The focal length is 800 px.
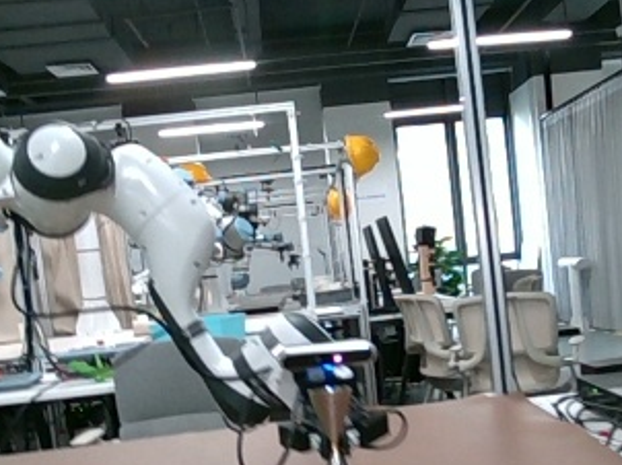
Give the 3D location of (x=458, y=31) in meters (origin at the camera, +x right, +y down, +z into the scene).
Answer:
(0.293, -0.394, 1.632)

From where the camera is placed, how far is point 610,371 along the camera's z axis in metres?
1.492

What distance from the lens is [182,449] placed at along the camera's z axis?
4.719 feet

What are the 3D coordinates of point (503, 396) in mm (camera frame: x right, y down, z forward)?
(392, 333, 1583)

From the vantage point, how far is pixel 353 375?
957 mm

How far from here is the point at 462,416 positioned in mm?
1438

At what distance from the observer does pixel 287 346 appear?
986mm

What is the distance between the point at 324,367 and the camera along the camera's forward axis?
94.2cm

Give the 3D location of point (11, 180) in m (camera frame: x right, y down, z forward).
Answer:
(-0.394, -0.066, 1.077)

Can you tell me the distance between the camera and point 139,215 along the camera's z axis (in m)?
1.086

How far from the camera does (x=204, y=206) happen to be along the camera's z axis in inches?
43.82

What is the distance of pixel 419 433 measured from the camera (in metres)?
1.345
